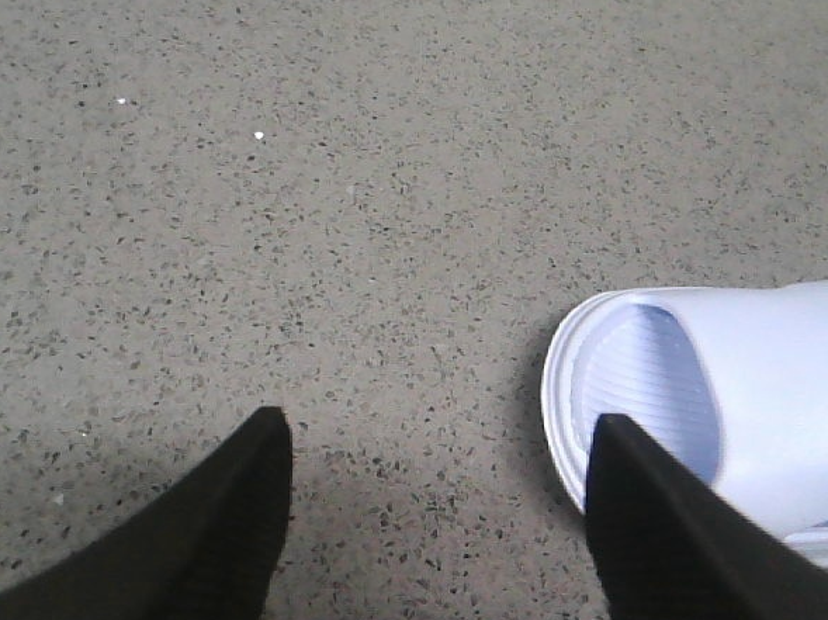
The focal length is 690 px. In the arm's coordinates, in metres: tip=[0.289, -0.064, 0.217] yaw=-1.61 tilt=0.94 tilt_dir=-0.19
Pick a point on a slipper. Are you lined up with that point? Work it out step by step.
Slipper: pixel (762, 387)
Where the gripper would land if lowered vertically: (357, 562)
Gap right in the image ≈ 0.114 m
Gap up in the image ≈ 0.049 m
Image right, in the arm's axes = (cos(yaw), sin(yaw)) = (cos(-1.61), sin(-1.61)) = (-0.039, -0.999)
Image up, in the arm's axes = (-sin(yaw), cos(yaw)) = (0.999, -0.039)
Move = gap right * image right + gap up * image up = 0.114 * (-0.039, -0.999) + 0.049 * (0.999, -0.039) = (0.045, -0.116) m
Goal = tip + move = (0.289, -0.064) + (0.045, -0.116) = (0.334, -0.180) m
Length of the move = sqrt(0.045^2 + (-0.116)^2) = 0.124 m
Lined up (within 0.02 m)? 0.124 >= 0.02, so no
